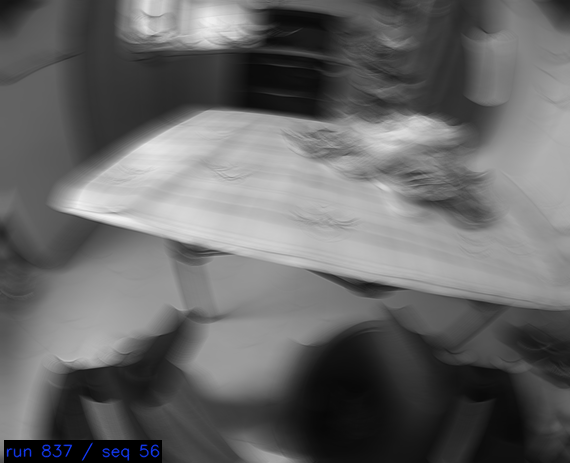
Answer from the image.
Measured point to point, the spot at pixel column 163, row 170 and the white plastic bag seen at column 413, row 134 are 451 mm apart.
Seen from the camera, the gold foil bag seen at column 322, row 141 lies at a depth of 475 mm.
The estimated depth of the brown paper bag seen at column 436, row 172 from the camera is 336 mm.
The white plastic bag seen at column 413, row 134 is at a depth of 360 mm.
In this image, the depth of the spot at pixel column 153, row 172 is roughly 348 mm.
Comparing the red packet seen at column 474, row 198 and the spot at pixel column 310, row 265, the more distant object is the red packet seen at column 474, row 198.
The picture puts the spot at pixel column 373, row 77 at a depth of 1172 mm.
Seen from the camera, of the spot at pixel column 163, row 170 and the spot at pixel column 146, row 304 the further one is the spot at pixel column 146, row 304.
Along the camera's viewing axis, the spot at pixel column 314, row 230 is 283 mm out.
